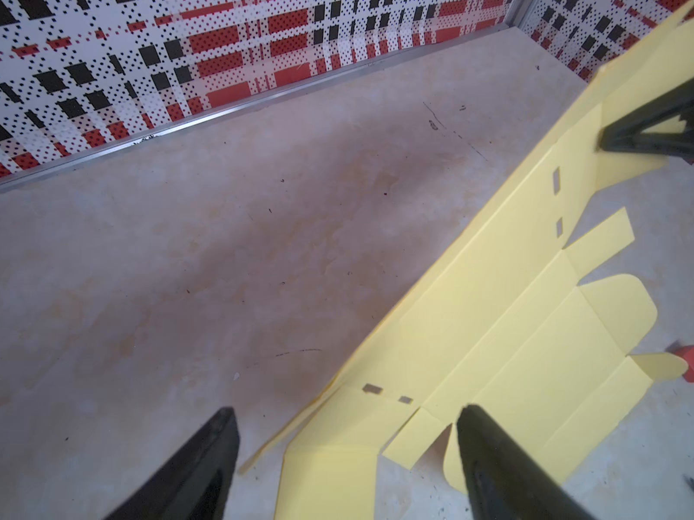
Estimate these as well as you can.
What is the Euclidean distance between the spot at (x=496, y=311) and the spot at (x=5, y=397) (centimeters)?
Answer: Around 42 centimeters
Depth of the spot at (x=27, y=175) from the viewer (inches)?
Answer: Around 15 inches
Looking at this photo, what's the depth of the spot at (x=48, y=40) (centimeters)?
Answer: Around 31 centimeters
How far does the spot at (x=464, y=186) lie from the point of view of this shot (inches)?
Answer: Around 17 inches
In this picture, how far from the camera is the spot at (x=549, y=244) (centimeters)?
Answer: Around 19 centimeters
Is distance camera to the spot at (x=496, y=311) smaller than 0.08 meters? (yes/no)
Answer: No
